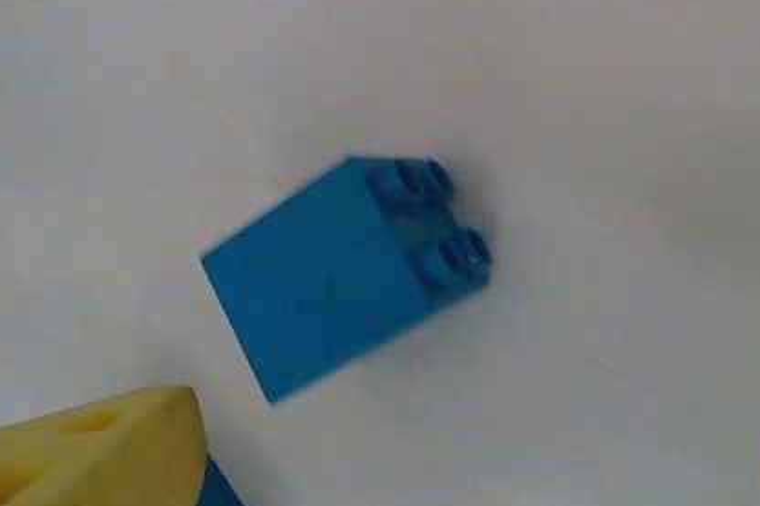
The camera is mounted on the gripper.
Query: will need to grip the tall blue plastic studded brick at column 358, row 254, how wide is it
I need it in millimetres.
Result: Maybe 31 mm.
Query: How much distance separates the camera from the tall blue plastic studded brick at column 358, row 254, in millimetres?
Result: It's about 125 mm away.
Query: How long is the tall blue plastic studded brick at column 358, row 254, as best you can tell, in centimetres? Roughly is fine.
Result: About 5 cm, I think.
